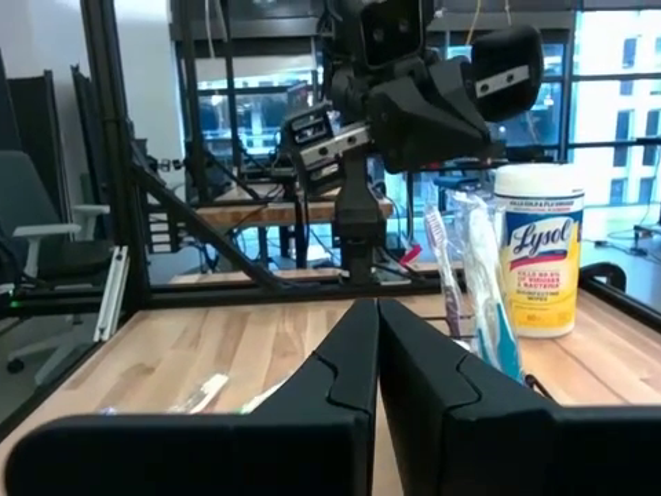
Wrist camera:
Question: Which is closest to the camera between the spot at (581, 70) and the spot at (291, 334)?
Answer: the spot at (291, 334)

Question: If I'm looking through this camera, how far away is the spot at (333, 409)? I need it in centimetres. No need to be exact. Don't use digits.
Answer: six centimetres

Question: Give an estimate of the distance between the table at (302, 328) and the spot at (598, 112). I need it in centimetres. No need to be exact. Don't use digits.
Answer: five hundred three centimetres

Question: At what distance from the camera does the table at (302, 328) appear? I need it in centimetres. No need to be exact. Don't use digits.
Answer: sixty-three centimetres

